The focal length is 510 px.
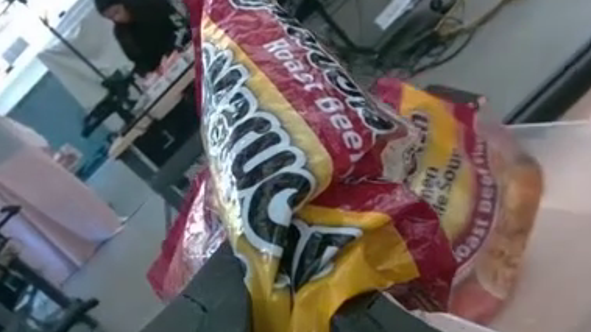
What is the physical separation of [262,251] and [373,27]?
361.3 cm

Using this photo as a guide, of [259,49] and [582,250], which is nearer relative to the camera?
[259,49]

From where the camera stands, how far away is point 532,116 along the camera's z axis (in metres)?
0.41

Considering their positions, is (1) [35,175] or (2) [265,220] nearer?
(2) [265,220]

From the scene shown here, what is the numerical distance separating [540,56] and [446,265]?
92.91 inches

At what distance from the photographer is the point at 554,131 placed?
39.5 cm

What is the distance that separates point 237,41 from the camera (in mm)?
108

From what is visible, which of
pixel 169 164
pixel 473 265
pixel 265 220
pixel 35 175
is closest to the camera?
pixel 265 220

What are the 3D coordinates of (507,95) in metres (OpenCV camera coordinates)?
(0.832, -0.281, 2.158)

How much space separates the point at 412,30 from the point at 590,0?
3.856 feet

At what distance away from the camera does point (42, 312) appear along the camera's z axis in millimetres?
3321

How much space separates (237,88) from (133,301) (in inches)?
130.63

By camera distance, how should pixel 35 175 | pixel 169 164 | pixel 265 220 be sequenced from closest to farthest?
pixel 265 220 < pixel 169 164 < pixel 35 175

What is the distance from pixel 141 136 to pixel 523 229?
2870 mm

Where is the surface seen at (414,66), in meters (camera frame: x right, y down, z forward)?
(0.657, -0.568, 2.999)

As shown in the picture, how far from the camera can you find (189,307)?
0.226 ft

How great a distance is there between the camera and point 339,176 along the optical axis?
0.09 meters

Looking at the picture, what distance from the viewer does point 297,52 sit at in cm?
10.5

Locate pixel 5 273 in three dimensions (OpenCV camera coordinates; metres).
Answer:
(-2.048, 0.765, 3.309)

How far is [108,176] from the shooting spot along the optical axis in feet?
14.38

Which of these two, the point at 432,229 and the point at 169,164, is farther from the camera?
the point at 169,164

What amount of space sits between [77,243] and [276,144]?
4594mm

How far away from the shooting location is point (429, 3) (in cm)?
334.0
